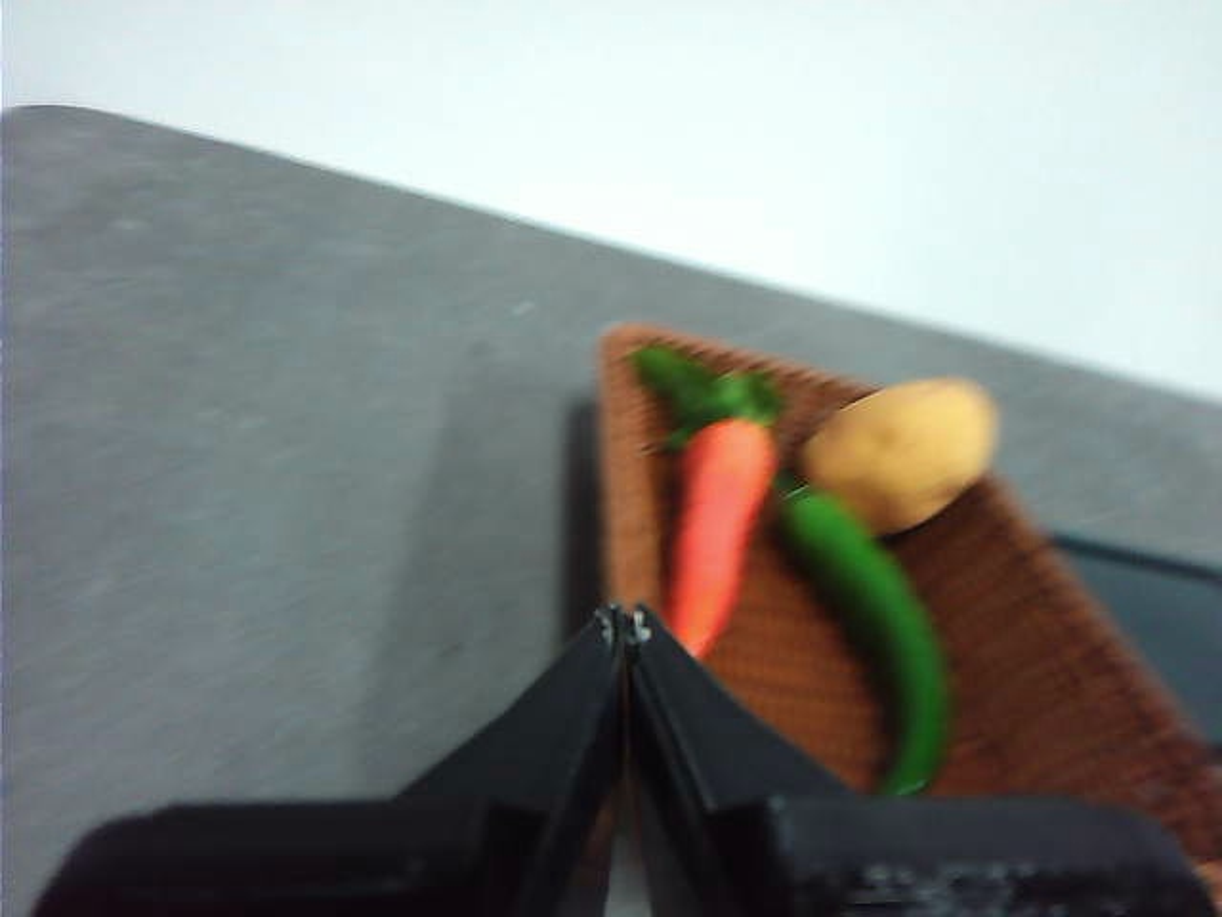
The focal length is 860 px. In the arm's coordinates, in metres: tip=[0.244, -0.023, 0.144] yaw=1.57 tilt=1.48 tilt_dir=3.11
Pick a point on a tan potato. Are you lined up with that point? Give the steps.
Tan potato: pixel (902, 449)
Where the gripper would land, going straight down: below the image
Offset right in the image ≈ 0.146 m
Offset up in the image ≈ 0.257 m
Image right, in the arm's axes = (cos(yaw), sin(yaw)) = (cos(1.57), sin(1.57)) = (0.001, 1.000)
Image up, in the arm's axes = (-sin(yaw), cos(yaw)) = (-1.000, 0.001)
Move = offset right × image right + offset up × image up = 0.146 × (0.001, 1.000) + 0.257 × (-1.000, 0.001) = (-0.257, 0.146) m
New position = tip + move = (0.244, -0.023) + (-0.257, 0.146) = (-0.013, 0.123) m
Distance to move = √((-0.257)² + 0.146²) = 0.296 m
Lined up (within 0.02 m)? 0.296 ≥ 0.02, so no
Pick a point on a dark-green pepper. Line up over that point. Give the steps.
Dark-green pepper: pixel (879, 623)
Where the gripper would land, going straight down: below the image
Offset right in the image ≈ 0.133 m
Offset up in the image ≈ 0.180 m
Image right, in the arm's axes = (cos(yaw), sin(yaw)) = (cos(1.57), sin(1.57)) = (0.001, 1.000)
Image up, in the arm's axes = (-sin(yaw), cos(yaw)) = (-1.000, 0.001)
Move = offset right × image right + offset up × image up = 0.133 × (0.001, 1.000) + 0.180 × (-1.000, 0.001) = (-0.180, 0.133) m
New position = tip + move = (0.244, -0.023) + (-0.180, 0.133) = (0.064, 0.110) m
Distance to move = √((-0.180)² + 0.133²) = 0.224 m
Lined up before moving (within 0.02 m)? 0.224 ≥ 0.02, so no
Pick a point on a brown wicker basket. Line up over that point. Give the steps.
Brown wicker basket: pixel (1070, 669)
Where the gripper would land, going straight down: below the image
Offset right in the image ≈ 0.197 m
Offset up in the image ≈ 0.158 m
Image right, in the arm's axes = (cos(yaw), sin(yaw)) = (cos(1.57), sin(1.57)) = (0.001, 1.000)
Image up, in the arm's axes = (-sin(yaw), cos(yaw)) = (-1.000, 0.001)
Move = offset right × image right + offset up × image up = 0.197 × (0.001, 1.000) + 0.158 × (-1.000, 0.001) = (-0.158, 0.197) m
New position = tip + move = (0.244, -0.023) + (-0.158, 0.197) = (0.086, 0.174) m
Distance to move = √((-0.158)² + 0.197²) = 0.253 m
Lined up before moving (within 0.02 m)? 0.253 ≥ 0.02, so no
